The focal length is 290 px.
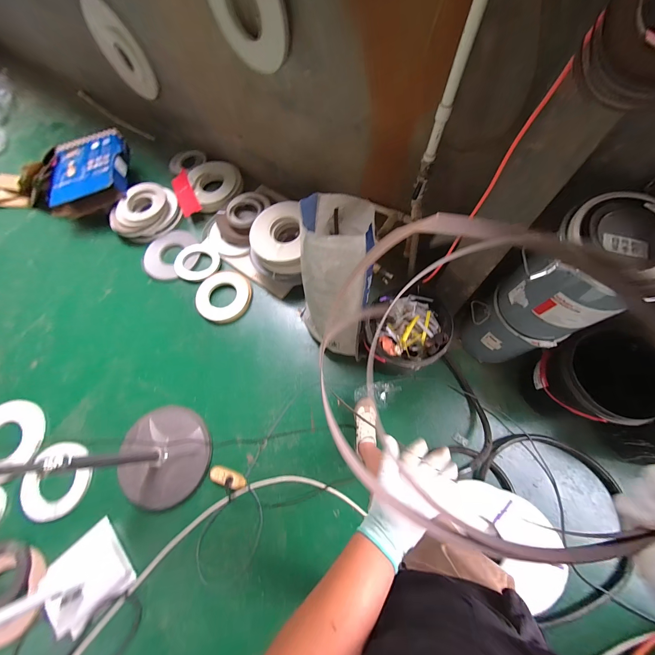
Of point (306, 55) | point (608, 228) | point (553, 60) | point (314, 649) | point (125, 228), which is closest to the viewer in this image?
point (314, 649)

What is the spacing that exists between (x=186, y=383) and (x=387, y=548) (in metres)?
1.35

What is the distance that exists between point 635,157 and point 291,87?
1224 mm

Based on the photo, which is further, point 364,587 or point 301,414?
point 301,414

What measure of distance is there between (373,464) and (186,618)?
951mm

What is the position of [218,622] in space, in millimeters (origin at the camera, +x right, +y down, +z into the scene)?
(-432, 1169, 1136)

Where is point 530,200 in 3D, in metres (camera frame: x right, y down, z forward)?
(0.530, -0.333, 0.750)

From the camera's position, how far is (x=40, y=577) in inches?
47.55

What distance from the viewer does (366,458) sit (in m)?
1.19

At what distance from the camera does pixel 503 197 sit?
30.69 inches

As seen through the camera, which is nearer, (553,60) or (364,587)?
(364,587)

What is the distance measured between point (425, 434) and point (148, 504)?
129.8 cm

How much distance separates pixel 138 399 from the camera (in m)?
1.45

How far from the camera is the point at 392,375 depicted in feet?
4.45

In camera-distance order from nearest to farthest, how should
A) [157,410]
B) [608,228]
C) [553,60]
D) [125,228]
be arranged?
[553,60]
[608,228]
[157,410]
[125,228]

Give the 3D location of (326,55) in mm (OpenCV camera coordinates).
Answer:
(-4, -983, 1038)

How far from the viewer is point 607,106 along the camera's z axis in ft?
1.66

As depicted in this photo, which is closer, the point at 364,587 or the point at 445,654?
the point at 445,654

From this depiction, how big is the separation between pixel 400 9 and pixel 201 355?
1533 millimetres

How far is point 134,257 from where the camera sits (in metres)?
1.74

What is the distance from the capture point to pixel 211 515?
124.4 centimetres

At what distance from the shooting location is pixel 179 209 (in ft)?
6.03

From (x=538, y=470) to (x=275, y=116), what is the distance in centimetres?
201.4
